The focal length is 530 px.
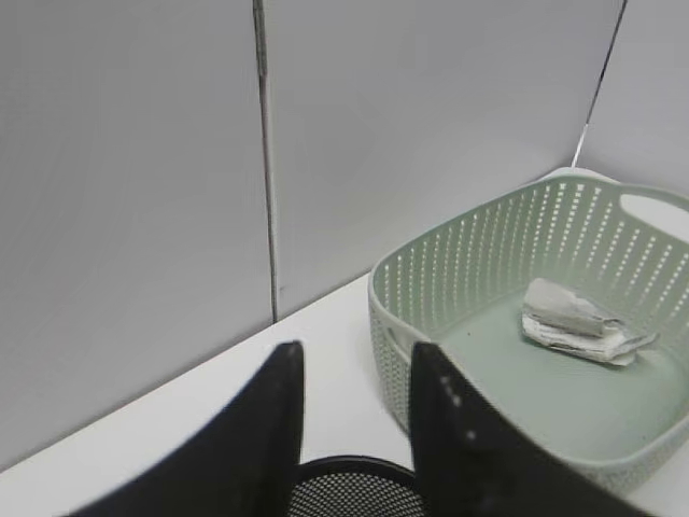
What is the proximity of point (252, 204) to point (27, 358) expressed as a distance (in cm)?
13.2

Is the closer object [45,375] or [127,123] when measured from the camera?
[127,123]

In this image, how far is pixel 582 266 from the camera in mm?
389

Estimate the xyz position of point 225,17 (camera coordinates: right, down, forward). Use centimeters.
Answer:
(-5.3, -10.0, 23.9)

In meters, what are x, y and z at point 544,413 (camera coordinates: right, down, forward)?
(0.122, 0.106, 0.327)

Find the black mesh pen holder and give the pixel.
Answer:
(350,490)

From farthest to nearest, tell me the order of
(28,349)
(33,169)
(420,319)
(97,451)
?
1. (420,319)
2. (97,451)
3. (28,349)
4. (33,169)

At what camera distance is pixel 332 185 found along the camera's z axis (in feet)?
1.10

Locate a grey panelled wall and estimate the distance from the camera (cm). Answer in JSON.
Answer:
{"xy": [141, 162], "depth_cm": 24.4}

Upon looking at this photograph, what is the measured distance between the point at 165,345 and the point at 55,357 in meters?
0.06

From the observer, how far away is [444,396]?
9.2cm

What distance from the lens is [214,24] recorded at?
0.24 m

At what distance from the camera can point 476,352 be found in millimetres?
365

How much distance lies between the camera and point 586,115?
54.0cm

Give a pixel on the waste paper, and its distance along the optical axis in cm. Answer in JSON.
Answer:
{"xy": [577, 320], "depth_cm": 34.7}

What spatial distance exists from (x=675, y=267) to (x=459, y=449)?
0.33 meters

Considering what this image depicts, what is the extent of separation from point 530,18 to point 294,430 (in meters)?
0.39

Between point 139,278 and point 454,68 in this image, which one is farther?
point 454,68

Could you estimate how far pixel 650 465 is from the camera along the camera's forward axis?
0.23 m

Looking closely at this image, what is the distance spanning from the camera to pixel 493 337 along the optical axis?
375mm

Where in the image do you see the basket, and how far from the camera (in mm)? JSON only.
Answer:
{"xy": [431, 313], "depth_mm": 349}
